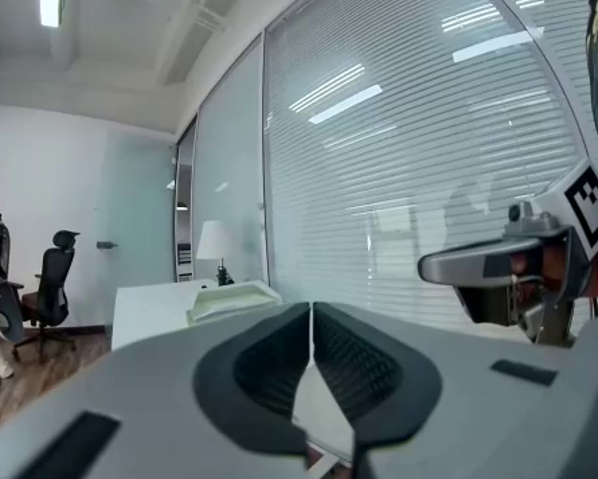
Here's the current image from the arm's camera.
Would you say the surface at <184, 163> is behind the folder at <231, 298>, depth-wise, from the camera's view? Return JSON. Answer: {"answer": true}
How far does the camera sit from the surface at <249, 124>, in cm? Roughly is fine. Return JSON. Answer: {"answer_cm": 105}
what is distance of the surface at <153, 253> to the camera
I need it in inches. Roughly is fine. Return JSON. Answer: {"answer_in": 90}
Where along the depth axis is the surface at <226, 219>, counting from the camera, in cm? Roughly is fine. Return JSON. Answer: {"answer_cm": 124}
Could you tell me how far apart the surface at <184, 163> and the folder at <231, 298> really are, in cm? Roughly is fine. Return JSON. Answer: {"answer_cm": 230}
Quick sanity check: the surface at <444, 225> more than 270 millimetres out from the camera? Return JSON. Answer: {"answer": true}
